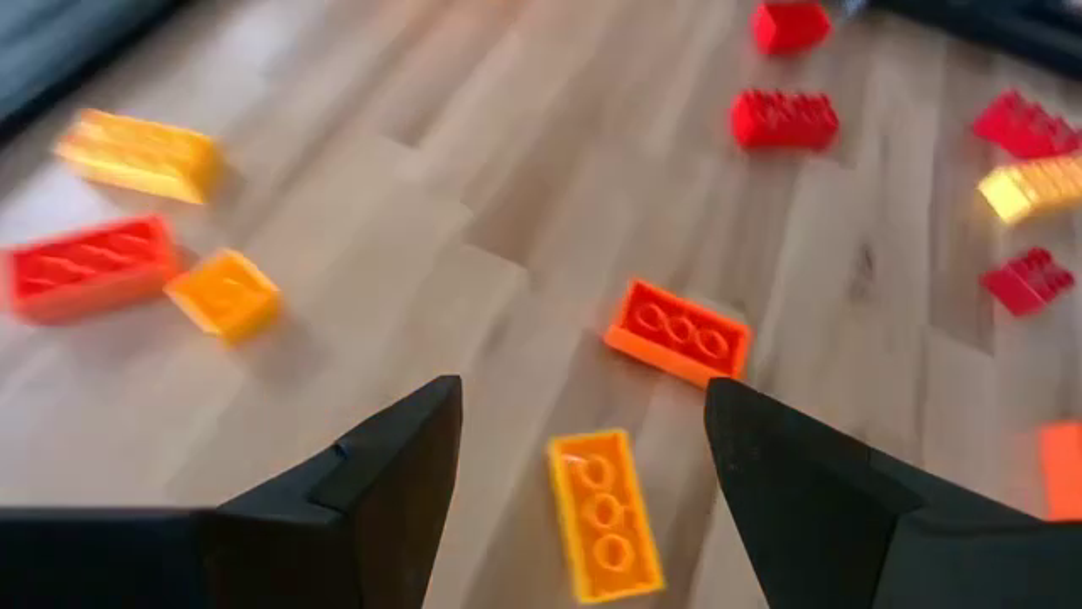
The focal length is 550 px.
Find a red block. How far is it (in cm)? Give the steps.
Location: (1027, 281)
Edge pixels: (1013, 260), (1044, 303)
Apparent size = √((1044 - 1013)² + (303 - 260)²) = 53 px
True size ≈ 3.0 cm
Distance = focal length · true size / apparent size = 550 · 3.0 / 53 = 31.1 cm
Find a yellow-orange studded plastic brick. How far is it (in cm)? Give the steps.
Location: (611, 548)
Edge pixels: (562, 524), (643, 505)
Apparent size = √((643 - 562)² + (524 - 505)²) = 83 px
True size ≈ 3.4 cm
Distance = focal length · true size / apparent size = 550 · 3.4 / 83 = 22.5 cm
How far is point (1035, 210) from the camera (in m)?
0.36
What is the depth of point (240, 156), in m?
0.31
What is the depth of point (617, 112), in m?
0.36
